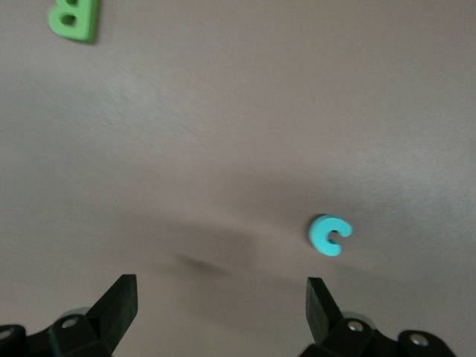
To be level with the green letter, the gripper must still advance 2.8 cm.
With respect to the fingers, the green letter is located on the left.
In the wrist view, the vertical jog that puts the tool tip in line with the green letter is 16.2 cm up.
